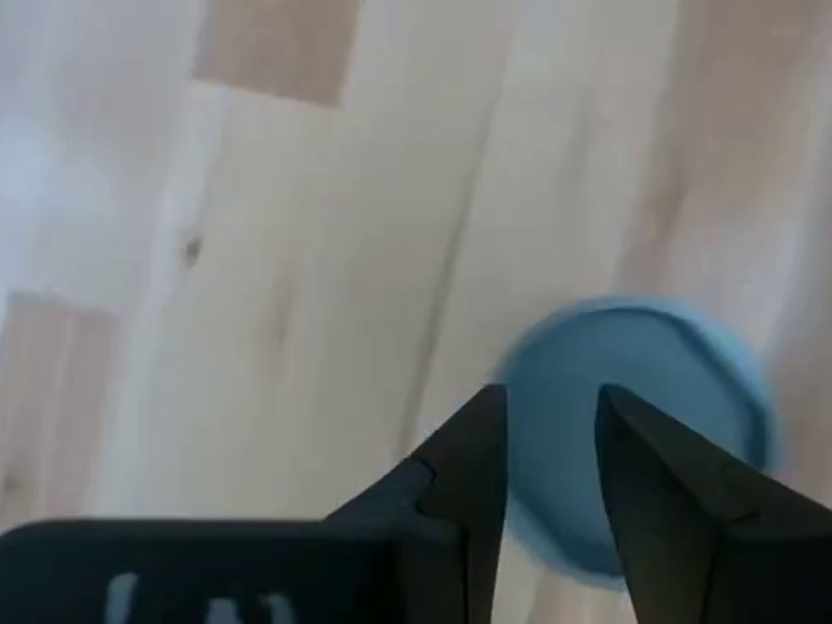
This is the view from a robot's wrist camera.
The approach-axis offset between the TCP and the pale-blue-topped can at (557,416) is 1.1 cm.
